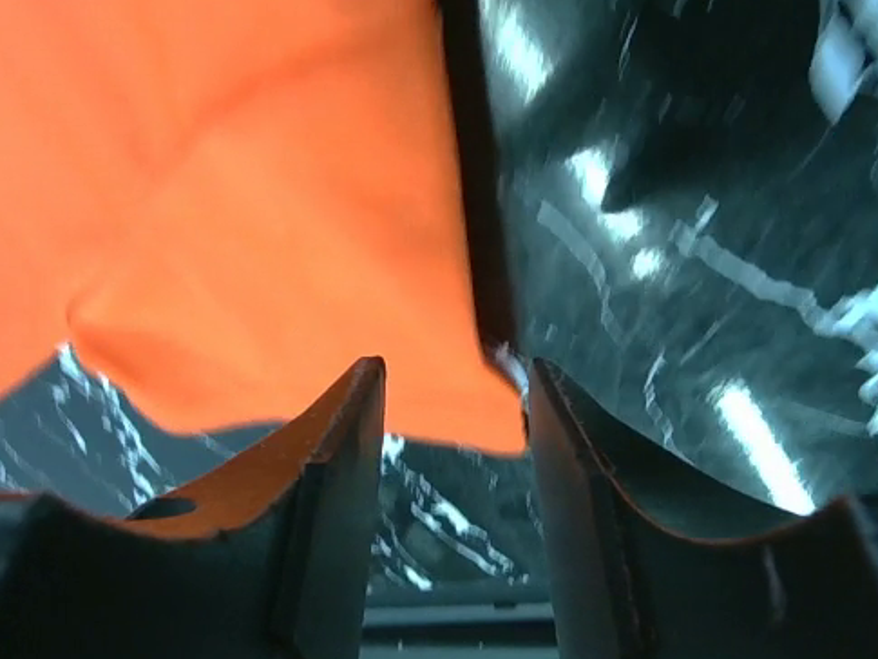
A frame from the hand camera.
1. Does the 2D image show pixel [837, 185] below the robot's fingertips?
No.
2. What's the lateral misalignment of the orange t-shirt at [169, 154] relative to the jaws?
That's 0.08 m to the left.
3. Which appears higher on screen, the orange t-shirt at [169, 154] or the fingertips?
In the photo, the orange t-shirt at [169, 154] appears higher than the fingertips.
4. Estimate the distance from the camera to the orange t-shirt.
I'd say 0.20 m.
